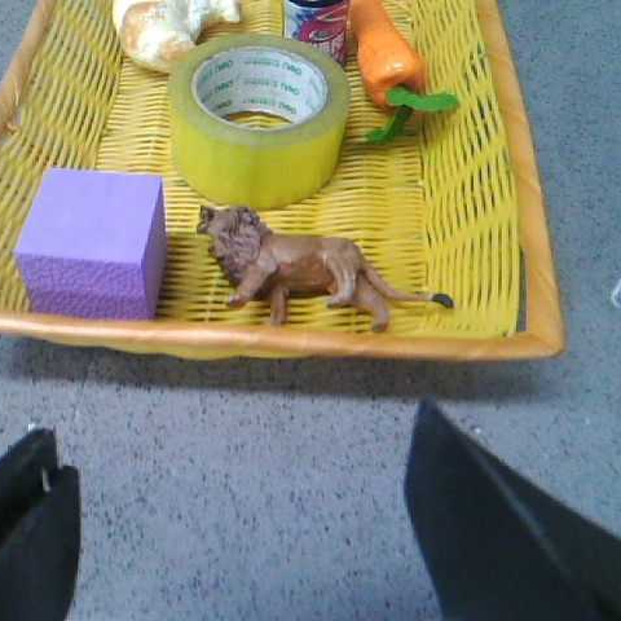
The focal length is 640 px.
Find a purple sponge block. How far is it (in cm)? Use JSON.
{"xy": [89, 252], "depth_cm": 29.2}
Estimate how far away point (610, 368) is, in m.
0.328
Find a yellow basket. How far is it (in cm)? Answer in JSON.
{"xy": [443, 207], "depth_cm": 36.5}
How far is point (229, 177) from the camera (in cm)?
37.2
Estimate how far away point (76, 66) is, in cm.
44.1
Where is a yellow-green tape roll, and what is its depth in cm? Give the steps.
Position in the image: (256, 167)
Edge pixels: (171, 121), (344, 121)
Size in pixels = 344 − 171 = 173 px
True size ≈ 10.1 cm
Depth = focal length × true size / size in pixels = 640 × 10.1 / 173 = 37.4 cm
